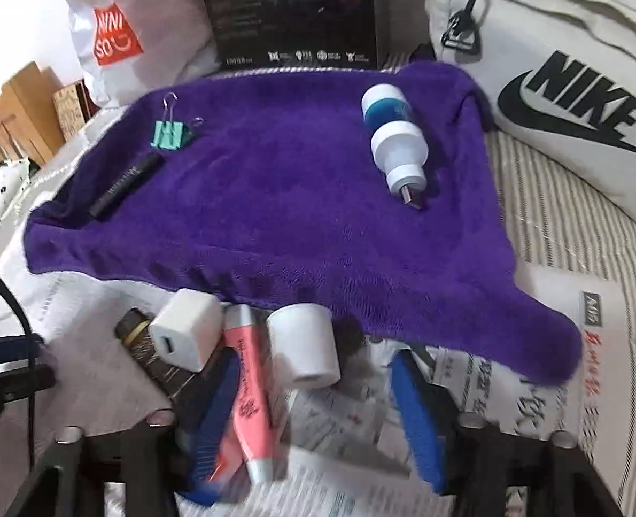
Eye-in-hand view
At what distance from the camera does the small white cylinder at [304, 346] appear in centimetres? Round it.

13

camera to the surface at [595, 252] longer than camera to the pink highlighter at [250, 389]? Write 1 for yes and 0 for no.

1

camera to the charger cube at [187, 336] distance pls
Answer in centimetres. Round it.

13

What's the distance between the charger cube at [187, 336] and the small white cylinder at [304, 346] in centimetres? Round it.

5

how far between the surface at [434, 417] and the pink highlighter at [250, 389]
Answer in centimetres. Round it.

9

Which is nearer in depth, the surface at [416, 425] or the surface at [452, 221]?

surface at [416, 425]

